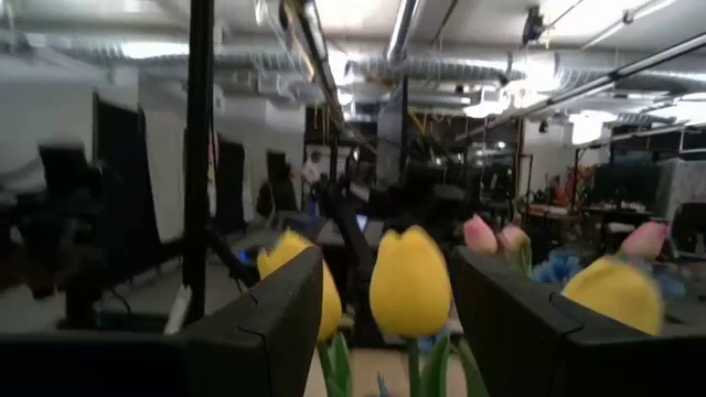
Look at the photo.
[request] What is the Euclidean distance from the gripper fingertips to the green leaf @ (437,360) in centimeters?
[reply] 9.2
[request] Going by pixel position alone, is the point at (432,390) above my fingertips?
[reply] no
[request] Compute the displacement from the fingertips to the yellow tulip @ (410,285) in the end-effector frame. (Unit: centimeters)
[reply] right: 1.3, down: 3.2, forward: 3.4
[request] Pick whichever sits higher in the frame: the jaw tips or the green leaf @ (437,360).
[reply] the jaw tips
